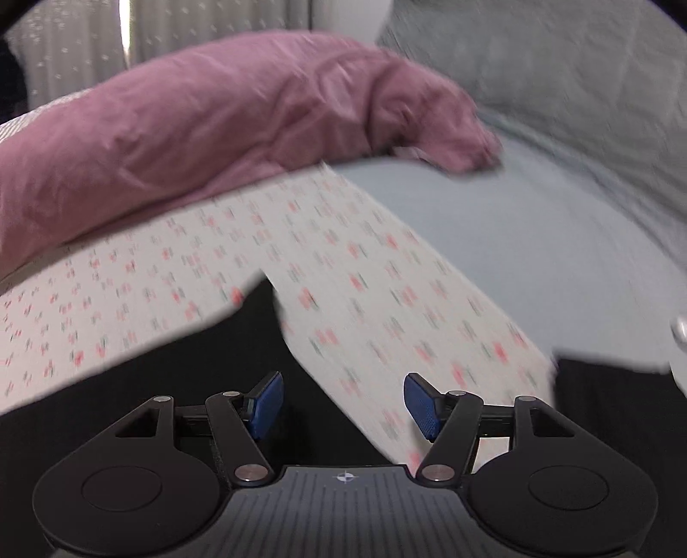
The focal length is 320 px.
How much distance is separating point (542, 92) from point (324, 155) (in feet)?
1.87

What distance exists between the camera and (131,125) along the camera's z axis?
280 millimetres

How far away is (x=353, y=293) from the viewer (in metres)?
0.25

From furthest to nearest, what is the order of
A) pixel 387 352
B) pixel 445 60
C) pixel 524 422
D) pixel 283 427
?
pixel 445 60
pixel 387 352
pixel 283 427
pixel 524 422

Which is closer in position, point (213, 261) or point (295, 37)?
point (213, 261)

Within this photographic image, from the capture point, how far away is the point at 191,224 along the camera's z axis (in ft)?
1.06

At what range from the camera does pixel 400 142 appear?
18.02 inches

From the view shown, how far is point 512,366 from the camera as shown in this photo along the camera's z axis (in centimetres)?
20.3

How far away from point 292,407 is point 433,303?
0.14 meters

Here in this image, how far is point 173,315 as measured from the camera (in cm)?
22.9

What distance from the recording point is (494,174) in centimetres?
45.4

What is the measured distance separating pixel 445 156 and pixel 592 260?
0.26m

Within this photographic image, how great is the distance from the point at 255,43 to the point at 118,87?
22.4 cm

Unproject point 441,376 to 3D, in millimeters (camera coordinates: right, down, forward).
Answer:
(62, 46, 199)

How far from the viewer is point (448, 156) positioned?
0.43 meters

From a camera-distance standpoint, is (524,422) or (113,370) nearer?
(524,422)

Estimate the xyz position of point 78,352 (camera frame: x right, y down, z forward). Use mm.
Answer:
(-223, 40, 194)

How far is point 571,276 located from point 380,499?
337mm

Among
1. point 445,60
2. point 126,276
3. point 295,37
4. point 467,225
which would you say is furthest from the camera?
point 445,60

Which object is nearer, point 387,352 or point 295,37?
point 387,352

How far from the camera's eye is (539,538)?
0.04 m

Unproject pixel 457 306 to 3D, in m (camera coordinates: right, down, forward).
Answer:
(0.088, 0.001, 0.243)

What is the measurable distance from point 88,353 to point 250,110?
0.34 metres
